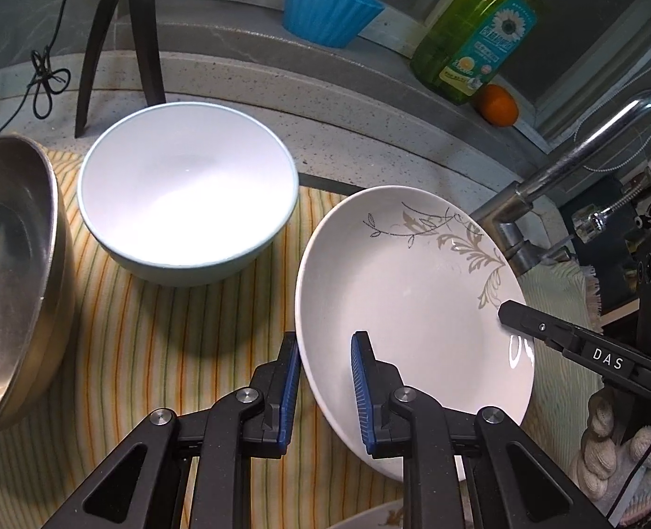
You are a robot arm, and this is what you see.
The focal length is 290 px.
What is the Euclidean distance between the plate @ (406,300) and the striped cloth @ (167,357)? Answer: 5.6 inches.
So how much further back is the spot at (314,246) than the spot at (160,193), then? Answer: 1.0 inches.
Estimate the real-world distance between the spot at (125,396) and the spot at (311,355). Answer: 4.0 inches.
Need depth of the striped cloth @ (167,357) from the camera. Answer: 5.1 inches.
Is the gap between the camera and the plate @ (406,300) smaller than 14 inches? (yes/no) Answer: Yes.
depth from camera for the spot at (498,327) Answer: 7.1 inches.
